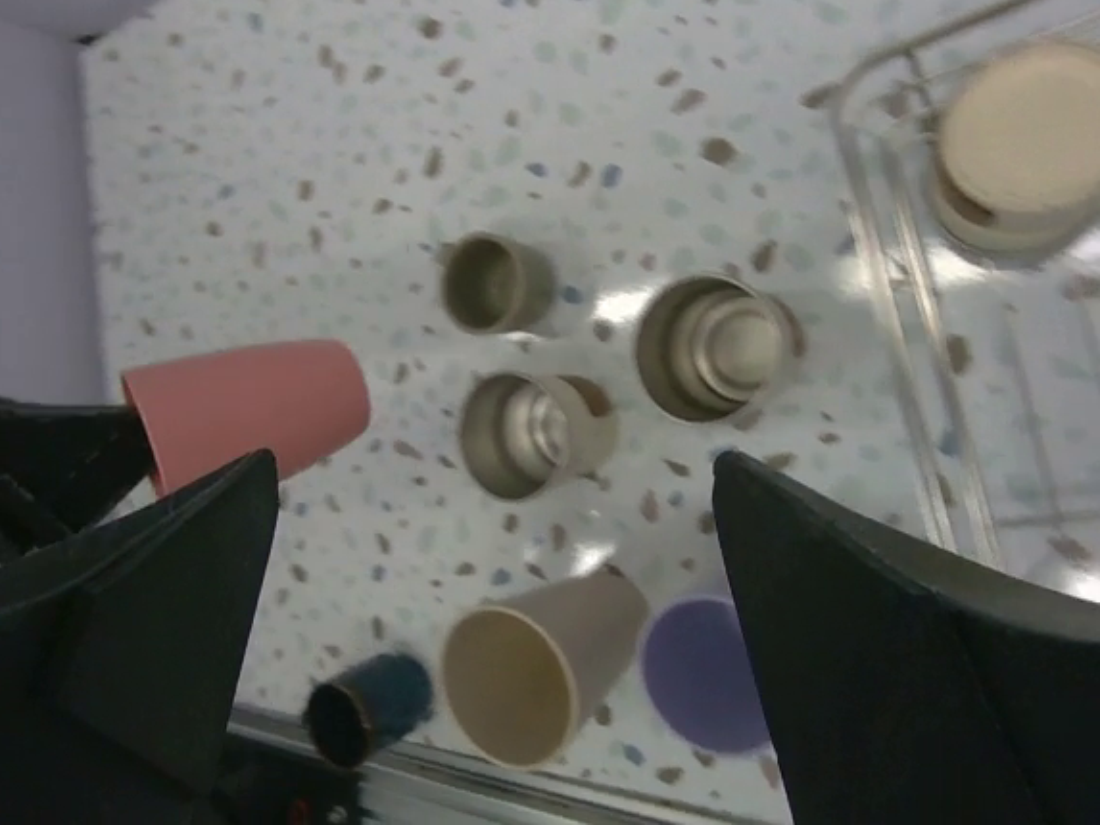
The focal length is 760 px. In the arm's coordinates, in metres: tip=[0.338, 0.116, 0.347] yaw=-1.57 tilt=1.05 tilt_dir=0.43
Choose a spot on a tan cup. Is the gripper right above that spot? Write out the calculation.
Tan cup: at (534, 660)
Where the gripper would land: (851, 421)
Gap right in the image ≈ -0.166 m
Gap up in the image ≈ -0.146 m
Image right, in the arm's axes = (cos(yaw), sin(yaw)) = (cos(-1.57), sin(-1.57)) = (0.001, -1.000)
Image up, in the arm's axes = (-sin(yaw), cos(yaw)) = (1.000, 0.001)
Move = gap right · image right + gap up · image up = -0.166 · (0.001, -1.000) + (-0.146) · (1.000, 0.001) = (-0.146, 0.166) m
Target = tip + move = (0.338, 0.116) + (-0.146, 0.166) = (0.192, 0.282) m
Distance to move = √((-0.146)² + 0.166²) = 0.221 m
Lined up (within 0.02 m)? 0.221 ≥ 0.02, so no
